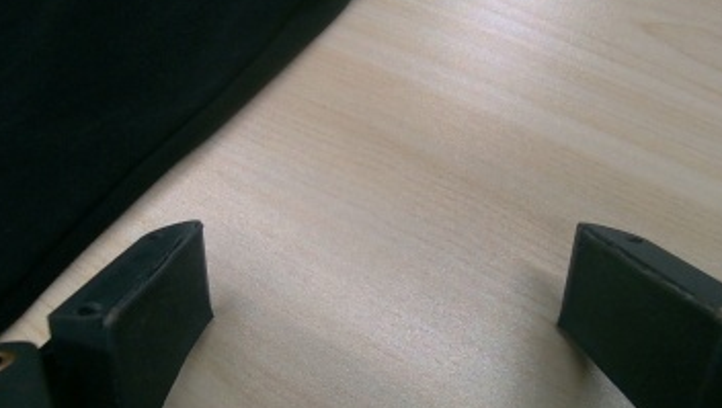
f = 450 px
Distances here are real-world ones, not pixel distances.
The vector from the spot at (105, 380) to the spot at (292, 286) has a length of 6 cm.
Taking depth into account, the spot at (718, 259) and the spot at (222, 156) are 13 cm apart.
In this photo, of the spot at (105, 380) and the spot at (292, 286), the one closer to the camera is the spot at (105, 380).
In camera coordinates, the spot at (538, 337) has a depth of 11 cm.
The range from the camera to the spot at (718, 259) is 12 cm.
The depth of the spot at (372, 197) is 12 cm.
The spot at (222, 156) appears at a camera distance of 13 cm.
